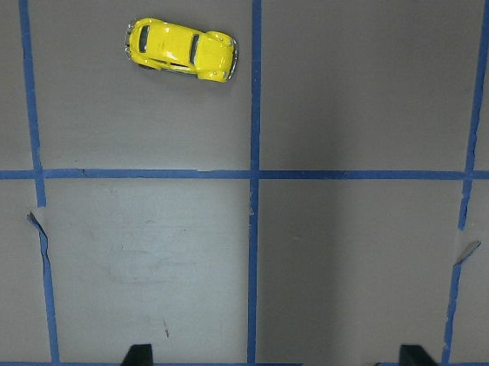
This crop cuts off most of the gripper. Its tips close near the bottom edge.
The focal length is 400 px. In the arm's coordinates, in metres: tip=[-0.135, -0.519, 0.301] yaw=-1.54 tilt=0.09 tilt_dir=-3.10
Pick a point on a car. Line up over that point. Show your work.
Car: pixel (163, 45)
Spot straight below the gripper: (252, 208)
Error right in the picture ≈ -0.089 m
Error up in the picture ≈ 0.173 m
Picture right, in the arm's axes = (cos(yaw), sin(yaw)) = (cos(-1.54), sin(-1.54)) = (0.031, -1.000)
Picture up, in the arm's axes = (-sin(yaw), cos(yaw)) = (1.000, 0.031)
Move = error right × picture right + error up × picture up = -0.089 × (0.031, -1.000) + 0.173 × (1.000, 0.031) = (0.170, 0.094) m
Target = tip + move = (-0.135, -0.519) + (0.170, 0.094) = (0.035, -0.425) m
Length of the move = √(0.170² + 0.094²) = 0.194 m
Already lined up (within 0.02 m)? 0.194 ≥ 0.02, so no
